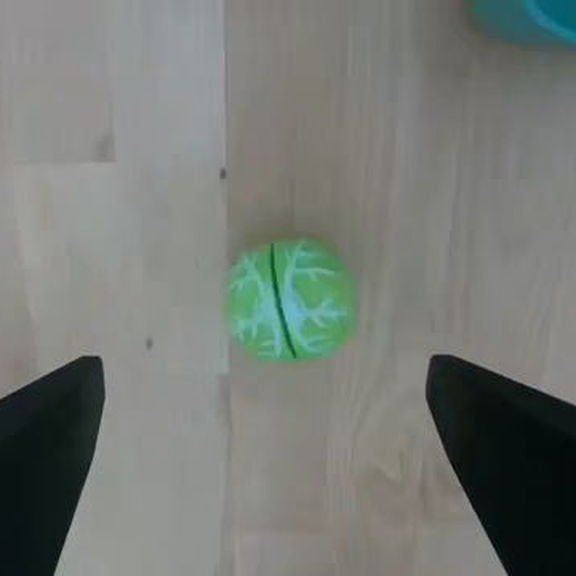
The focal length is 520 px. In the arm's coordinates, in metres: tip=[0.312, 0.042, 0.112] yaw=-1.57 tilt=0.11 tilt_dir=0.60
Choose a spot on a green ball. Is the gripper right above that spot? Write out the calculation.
Green ball: at (288, 282)
Where the gripper would land: (266, 287)
Gap right in the picture: about 0.008 m
Gap up in the picture: about 0.002 m
Picture right, in the arm's axes = (cos(yaw), sin(yaw)) = (cos(-1.57), sin(-1.57)) = (0.001, -1.000)
Picture up, in the arm's axes = (-sin(yaw), cos(yaw)) = (1.000, 0.001)
Move = gap right * picture right + gap up * picture up = 0.008 * (0.001, -1.000) + 0.002 * (1.000, 0.001) = (0.002, -0.008) m
Target = tip + move = (0.312, 0.042) + (0.002, -0.008) = (0.314, 0.034) m
Distance to move = sqrt(0.002^2 + (-0.008)^2) = 0.008 m
Lined up (within 0.02 m)? 0.008 < 0.02, so yes
